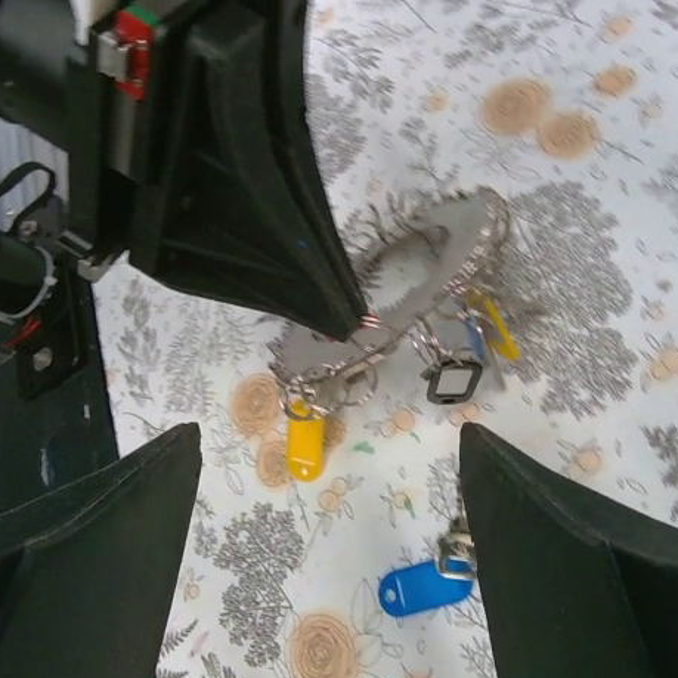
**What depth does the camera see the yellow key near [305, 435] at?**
Maybe 12.7 inches.

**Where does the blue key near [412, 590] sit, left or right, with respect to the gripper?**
Right.

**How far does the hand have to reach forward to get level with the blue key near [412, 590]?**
The blue key near [412, 590]: 0.6 inches.

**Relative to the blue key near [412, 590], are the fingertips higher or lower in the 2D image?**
The fingertips are higher in the 2D image.

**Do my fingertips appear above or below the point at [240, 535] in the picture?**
The fingertips appear above the point at [240, 535] in the picture.

